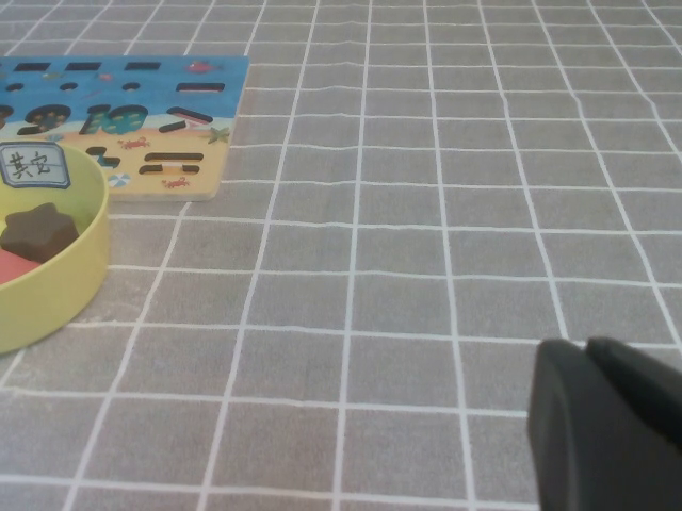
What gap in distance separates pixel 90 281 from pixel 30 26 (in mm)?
381

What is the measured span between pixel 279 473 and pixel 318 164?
0.697ft

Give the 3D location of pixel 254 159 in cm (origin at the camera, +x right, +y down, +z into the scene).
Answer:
(-5.0, -6.6, 40.8)

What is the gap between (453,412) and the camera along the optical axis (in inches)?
10.43

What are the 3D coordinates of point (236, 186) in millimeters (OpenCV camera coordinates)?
(-58, -46, 386)

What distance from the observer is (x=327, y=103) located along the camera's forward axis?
1.512 feet

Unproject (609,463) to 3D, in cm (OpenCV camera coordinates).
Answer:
(3.1, 2.2, 7.2)

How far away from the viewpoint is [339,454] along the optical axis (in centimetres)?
25.1

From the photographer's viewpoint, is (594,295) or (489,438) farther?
(594,295)

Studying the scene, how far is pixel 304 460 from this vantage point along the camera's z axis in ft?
0.816

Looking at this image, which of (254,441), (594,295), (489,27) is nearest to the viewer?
(254,441)

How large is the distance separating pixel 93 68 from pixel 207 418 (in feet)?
1.129

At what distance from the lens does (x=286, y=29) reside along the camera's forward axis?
0.559 metres

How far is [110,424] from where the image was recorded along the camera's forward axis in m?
0.263

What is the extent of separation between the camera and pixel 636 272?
0.327m

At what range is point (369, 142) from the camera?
42.2 centimetres

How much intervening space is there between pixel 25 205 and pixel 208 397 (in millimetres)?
164

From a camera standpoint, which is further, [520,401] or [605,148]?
[605,148]

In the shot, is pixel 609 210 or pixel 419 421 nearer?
pixel 419 421

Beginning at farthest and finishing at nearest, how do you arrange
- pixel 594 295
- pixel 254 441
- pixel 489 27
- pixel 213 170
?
pixel 489 27, pixel 213 170, pixel 594 295, pixel 254 441

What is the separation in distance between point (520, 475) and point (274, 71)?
36.1 cm

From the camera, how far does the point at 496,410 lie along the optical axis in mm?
265

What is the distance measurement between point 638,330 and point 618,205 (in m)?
0.098
